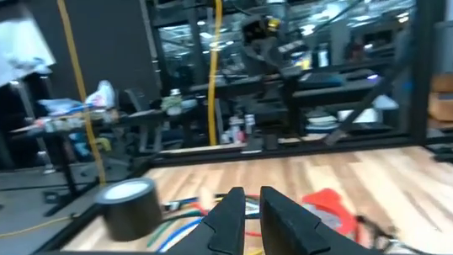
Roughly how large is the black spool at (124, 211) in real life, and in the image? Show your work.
True size ≈ 9.2 cm
Opposite edges: (104, 218), (157, 201)
Size in pixels = sqrt((157 - 104)^2 + (218 - 201)^2) = 56 px
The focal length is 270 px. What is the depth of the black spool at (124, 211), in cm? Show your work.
Distance from the camera = focal length * true size / size in pixels = 270 * 9.2 / 56 = 44.4 cm
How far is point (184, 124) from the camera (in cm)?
235.1
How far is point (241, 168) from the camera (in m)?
0.716
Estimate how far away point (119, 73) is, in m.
3.534
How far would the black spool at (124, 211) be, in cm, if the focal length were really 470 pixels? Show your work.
Distance from the camera = focal length * true size / size in pixels = 470 * 9.2 / 56 = 77.2 cm
